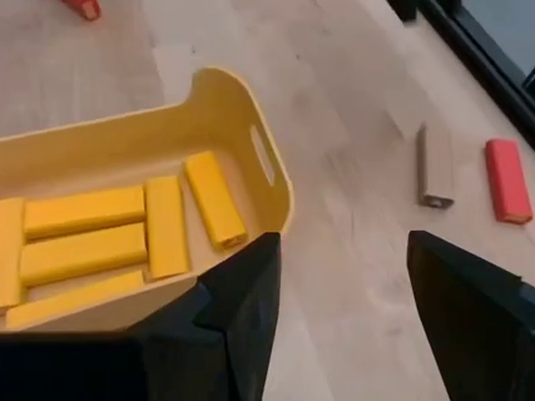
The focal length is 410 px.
Looking down the gripper's axis, how far ahead of the tips is the yellow tray @ <93, 138>?
Answer:
17.0 cm
Looking at the image, how far left or right of the fingertips is the yellow tray @ <93, 138>?
Answer:
Left 15.7 cm
